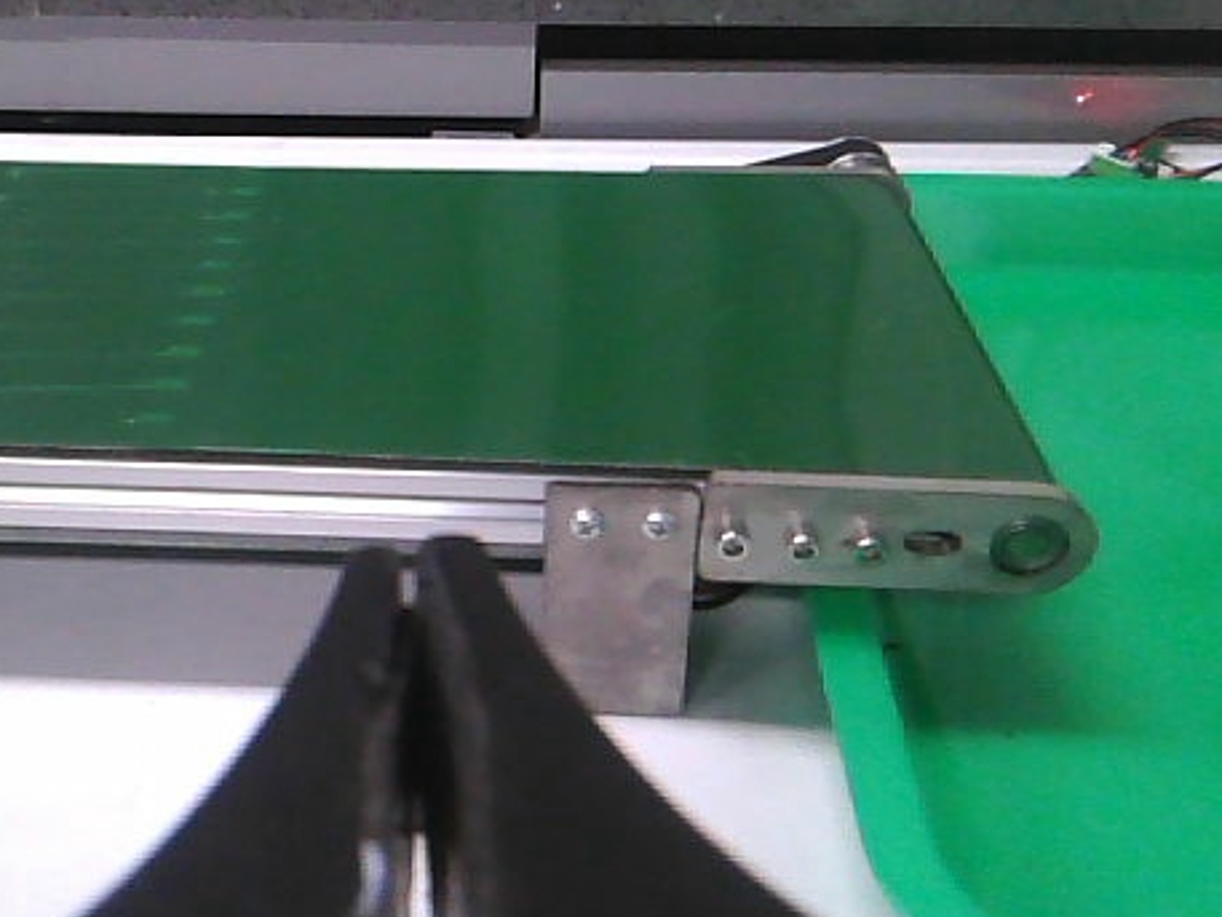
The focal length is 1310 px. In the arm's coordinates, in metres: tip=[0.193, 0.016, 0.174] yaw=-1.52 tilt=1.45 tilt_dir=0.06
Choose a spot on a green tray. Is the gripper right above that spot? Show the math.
Green tray: pixel (1057, 755)
Spot straight below the gripper: below the picture
Error right in the picture ≈ 0.130 m
Error up in the picture ≈ 0.123 m
Picture right, in the arm's axes = (cos(yaw), sin(yaw)) = (cos(-1.52), sin(-1.52)) = (0.051, -0.999)
Picture up, in the arm's axes = (-sin(yaw), cos(yaw)) = (0.999, 0.051)
Move = error right * picture right + error up * picture up = 0.130 * (0.051, -0.999) + 0.123 * (0.999, 0.051) = (0.130, -0.124) m
Goal = tip + move = (0.193, 0.016) + (0.130, -0.124) = (0.323, -0.108) m
Distance to move = sqrt(0.130^2 + (-0.124)^2) = 0.180 m
Lined up (within 0.02 m)? 0.180 >= 0.02, so no
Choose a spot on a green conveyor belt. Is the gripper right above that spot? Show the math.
Green conveyor belt: pixel (431, 316)
Spot straight below the gripper: below the picture
Error right in the picture ≈ -0.002 m
Error up in the picture ≈ 0.213 m
Picture right, in the arm's axes = (cos(yaw), sin(yaw)) = (cos(-1.52), sin(-1.52)) = (0.051, -0.999)
Picture up, in the arm's axes = (-sin(yaw), cos(yaw)) = (0.999, 0.051)
Move = error right * picture right + error up * picture up = -0.002 * (0.051, -0.999) + 0.213 * (0.999, 0.051) = (0.213, 0.013) m
Goal = tip + move = (0.193, 0.016) + (0.213, 0.013) = (0.406, 0.029) m
Distance to move = sqrt(0.213^2 + 0.013^2) = 0.213 m
Lined up (within 0.02 m)? 0.213 >= 0.02, so no
